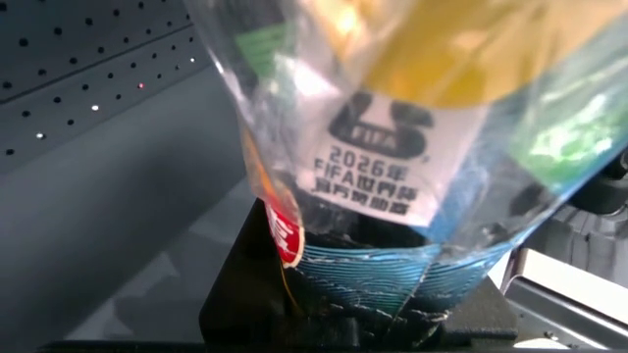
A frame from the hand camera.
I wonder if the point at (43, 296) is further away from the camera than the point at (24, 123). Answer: No
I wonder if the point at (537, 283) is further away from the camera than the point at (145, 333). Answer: Yes
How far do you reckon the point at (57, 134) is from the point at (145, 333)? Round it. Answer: Straight line: 8 inches.
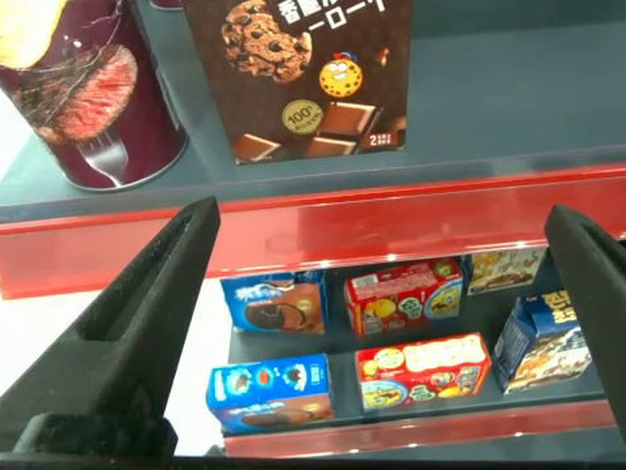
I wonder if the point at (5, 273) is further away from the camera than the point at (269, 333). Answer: No
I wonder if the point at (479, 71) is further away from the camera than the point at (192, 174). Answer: Yes
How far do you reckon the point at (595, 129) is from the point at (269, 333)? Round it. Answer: Straight line: 18 inches.
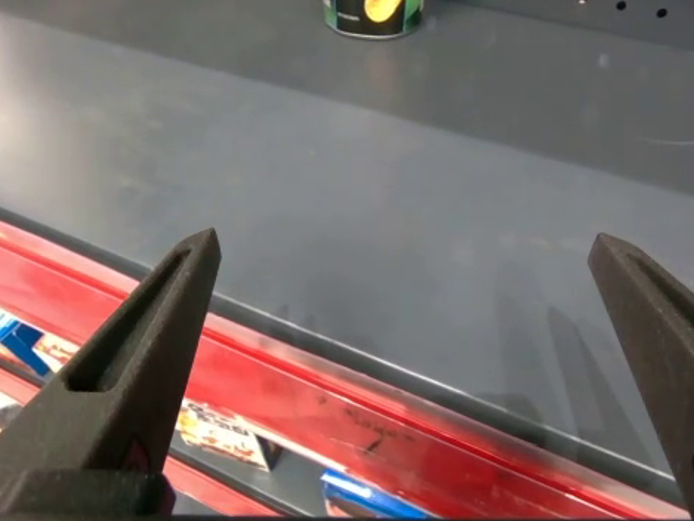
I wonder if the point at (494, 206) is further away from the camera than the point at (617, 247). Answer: Yes
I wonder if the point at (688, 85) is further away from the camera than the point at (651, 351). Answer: Yes
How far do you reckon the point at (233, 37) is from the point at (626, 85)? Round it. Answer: Straight line: 10 inches.
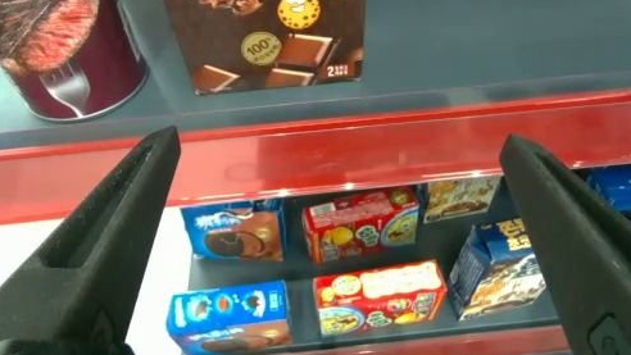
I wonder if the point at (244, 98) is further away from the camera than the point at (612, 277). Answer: Yes
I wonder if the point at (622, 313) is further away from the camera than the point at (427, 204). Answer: No
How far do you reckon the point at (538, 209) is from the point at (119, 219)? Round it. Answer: Straight line: 4 inches.
